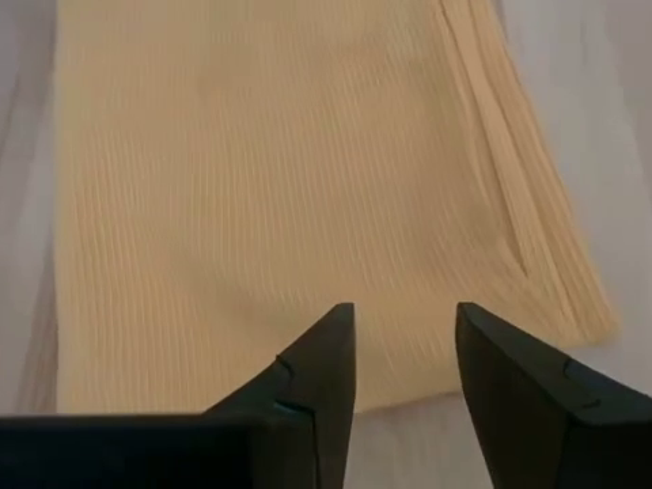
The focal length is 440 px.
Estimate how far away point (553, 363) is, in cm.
7.5
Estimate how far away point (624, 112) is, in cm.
19.9
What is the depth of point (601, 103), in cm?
20.2
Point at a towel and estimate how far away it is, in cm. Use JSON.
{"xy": [283, 204], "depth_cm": 21.9}
